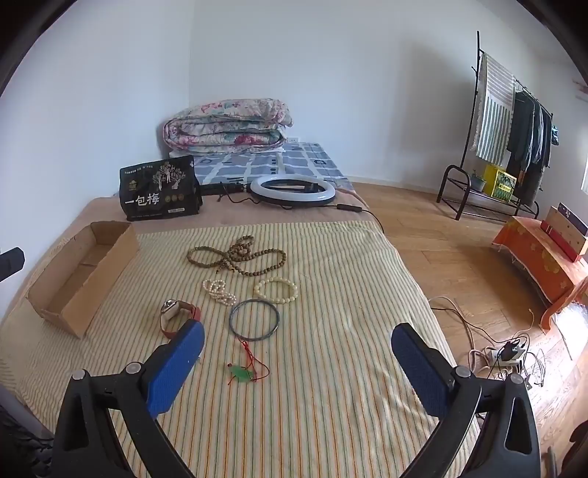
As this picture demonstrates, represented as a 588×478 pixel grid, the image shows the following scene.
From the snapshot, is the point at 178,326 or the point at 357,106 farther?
the point at 357,106

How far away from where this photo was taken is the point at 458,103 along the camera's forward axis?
4.216 feet

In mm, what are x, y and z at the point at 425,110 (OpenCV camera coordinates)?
(1095, -1218, 1389)

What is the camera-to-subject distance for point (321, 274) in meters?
0.383

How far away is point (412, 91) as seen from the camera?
129.6 cm

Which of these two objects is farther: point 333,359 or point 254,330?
point 254,330

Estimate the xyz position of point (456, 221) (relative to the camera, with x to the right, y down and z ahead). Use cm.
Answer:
(122.2, -25.4, 140.1)

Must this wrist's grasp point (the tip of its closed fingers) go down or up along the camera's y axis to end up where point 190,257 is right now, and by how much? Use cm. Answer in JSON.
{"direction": "up", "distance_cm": 3.1}

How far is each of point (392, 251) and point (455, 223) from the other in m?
1.377

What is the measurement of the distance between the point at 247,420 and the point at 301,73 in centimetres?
182.8

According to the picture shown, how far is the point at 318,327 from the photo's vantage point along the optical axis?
0.972ft

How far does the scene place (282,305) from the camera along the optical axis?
0.327 meters

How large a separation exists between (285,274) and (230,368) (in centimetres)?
18.3

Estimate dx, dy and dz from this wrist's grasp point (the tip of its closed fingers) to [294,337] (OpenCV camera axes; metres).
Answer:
(-0.003, 0.071, 0.153)

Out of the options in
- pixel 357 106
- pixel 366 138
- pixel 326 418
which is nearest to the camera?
pixel 326 418

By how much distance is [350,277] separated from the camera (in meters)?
0.380

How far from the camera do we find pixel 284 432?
0.182 metres

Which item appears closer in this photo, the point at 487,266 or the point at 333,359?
the point at 333,359

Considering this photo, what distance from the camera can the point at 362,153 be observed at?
5.437ft

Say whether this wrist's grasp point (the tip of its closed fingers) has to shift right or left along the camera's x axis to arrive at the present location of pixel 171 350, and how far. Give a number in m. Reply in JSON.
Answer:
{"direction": "left", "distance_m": 0.051}

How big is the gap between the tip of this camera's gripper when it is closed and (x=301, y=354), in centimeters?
16.0

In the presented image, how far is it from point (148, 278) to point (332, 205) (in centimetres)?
48.2

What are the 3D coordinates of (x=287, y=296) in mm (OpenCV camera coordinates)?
(-13, 63, 340)

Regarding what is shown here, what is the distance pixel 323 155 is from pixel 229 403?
1.277 m

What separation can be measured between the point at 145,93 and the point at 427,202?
2.128 m

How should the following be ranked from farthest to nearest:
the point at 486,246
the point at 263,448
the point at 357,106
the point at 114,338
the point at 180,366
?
the point at 357,106 → the point at 486,246 → the point at 114,338 → the point at 263,448 → the point at 180,366

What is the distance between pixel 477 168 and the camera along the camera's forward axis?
1431mm
